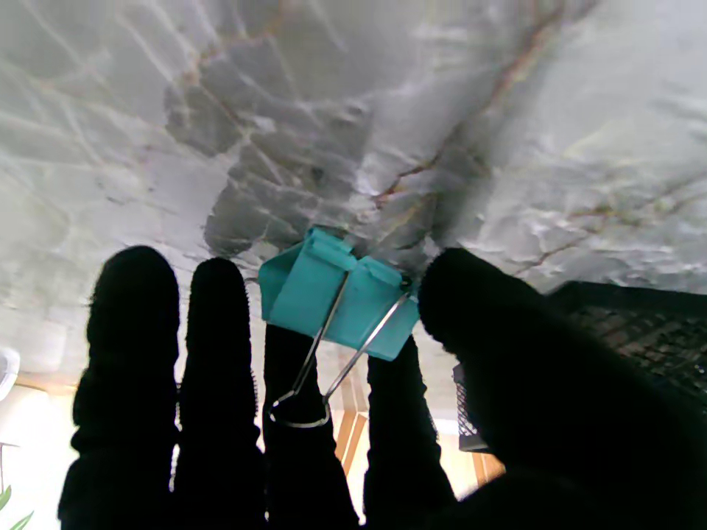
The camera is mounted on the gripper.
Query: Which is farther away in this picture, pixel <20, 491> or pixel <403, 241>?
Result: pixel <20, 491>
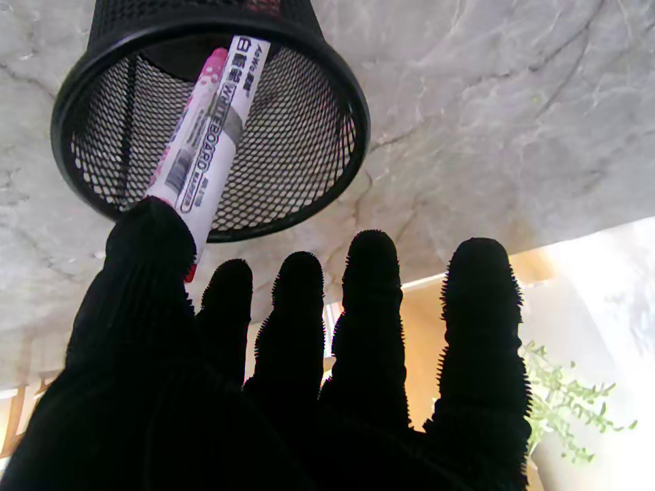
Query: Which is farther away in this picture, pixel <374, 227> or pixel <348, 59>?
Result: pixel <374, 227>
